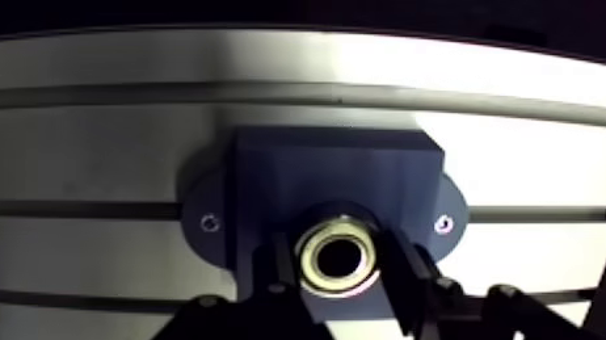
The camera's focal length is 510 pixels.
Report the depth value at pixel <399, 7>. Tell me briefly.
18.3 centimeters, roughly.
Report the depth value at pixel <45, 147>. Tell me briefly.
18.6 centimeters, roughly.
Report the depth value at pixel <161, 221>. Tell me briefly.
20.4 centimeters, roughly.
